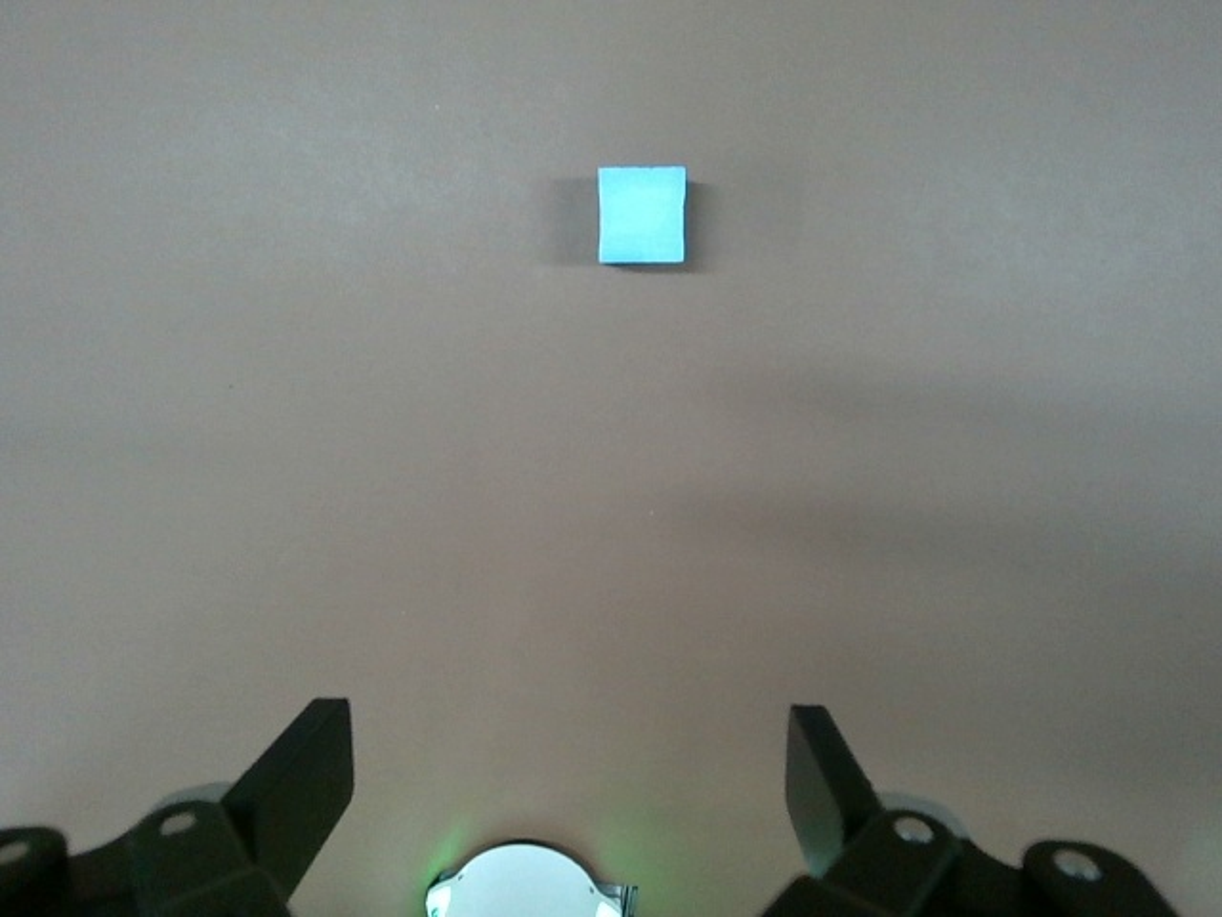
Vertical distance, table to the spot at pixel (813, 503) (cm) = 0.0
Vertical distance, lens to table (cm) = 57.9
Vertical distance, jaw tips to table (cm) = 43.6
